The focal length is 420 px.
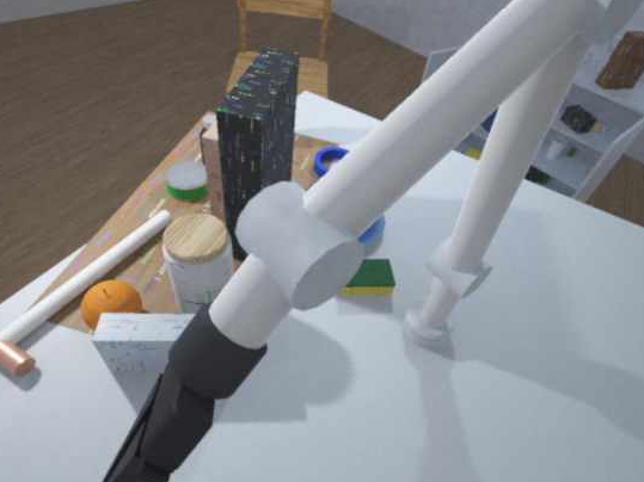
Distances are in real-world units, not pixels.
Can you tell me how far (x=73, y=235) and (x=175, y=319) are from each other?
1.49 meters

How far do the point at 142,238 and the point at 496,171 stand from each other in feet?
1.83

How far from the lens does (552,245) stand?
821 millimetres

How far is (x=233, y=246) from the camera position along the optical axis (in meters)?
0.69

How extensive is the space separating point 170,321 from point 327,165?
516mm

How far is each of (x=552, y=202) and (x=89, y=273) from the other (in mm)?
918

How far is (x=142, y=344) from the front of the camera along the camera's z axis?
0.51 m

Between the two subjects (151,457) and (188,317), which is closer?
(151,457)

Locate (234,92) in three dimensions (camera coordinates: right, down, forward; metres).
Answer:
(-0.113, -0.192, 0.541)

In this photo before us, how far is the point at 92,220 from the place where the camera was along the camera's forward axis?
181.9 centimetres

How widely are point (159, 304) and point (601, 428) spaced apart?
66.5 centimetres

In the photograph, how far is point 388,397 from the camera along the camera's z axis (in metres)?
0.57

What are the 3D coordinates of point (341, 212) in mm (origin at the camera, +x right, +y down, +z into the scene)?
(11, -17, 247)

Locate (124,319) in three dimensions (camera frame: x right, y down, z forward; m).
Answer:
(-0.246, 0.098, 0.521)

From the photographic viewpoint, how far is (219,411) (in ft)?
1.77

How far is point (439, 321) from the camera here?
0.60m

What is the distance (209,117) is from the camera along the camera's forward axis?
79.0 cm

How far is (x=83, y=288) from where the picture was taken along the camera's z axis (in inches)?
24.57

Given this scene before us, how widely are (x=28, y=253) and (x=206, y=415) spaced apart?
178.7 centimetres
